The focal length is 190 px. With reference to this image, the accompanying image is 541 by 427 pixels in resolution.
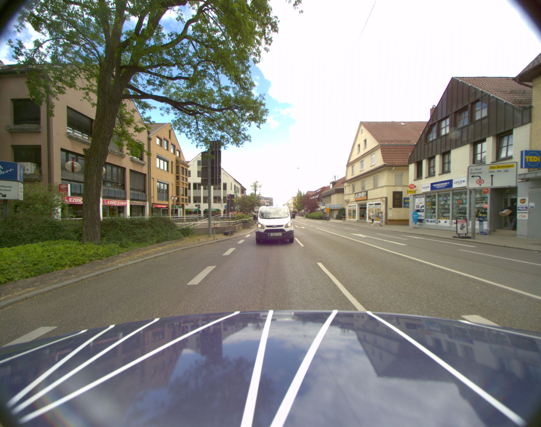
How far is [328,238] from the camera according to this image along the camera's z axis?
12.0 m

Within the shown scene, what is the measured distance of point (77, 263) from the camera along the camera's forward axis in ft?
17.2

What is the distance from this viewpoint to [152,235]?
994 centimetres

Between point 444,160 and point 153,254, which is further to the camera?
point 444,160

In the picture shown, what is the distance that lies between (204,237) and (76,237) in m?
6.24

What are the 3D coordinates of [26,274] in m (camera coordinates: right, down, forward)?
(-5.67, 1.36, 4.40)

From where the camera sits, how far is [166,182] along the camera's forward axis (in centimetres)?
2729

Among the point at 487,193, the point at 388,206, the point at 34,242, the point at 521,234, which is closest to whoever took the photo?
the point at 34,242

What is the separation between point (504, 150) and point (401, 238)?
830 centimetres

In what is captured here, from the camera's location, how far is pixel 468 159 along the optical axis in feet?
43.6

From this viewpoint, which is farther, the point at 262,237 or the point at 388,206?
the point at 388,206

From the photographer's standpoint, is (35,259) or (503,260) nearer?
(35,259)

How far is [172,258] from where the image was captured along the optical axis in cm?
747

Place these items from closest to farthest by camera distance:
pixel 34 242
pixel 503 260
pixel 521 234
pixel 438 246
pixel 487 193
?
pixel 503 260 → pixel 34 242 → pixel 438 246 → pixel 521 234 → pixel 487 193

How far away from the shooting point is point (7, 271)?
424 centimetres

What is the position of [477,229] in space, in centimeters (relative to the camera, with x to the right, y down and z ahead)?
(1386, 94, 1280)

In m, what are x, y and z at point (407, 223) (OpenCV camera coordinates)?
(16.23, 0.90, 22.76)

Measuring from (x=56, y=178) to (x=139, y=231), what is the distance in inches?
381

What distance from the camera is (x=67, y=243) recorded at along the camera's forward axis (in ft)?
25.5

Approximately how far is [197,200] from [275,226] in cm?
4346

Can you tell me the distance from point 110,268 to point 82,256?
86 cm

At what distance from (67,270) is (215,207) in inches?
1755

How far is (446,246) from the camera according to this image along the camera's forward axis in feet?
30.5
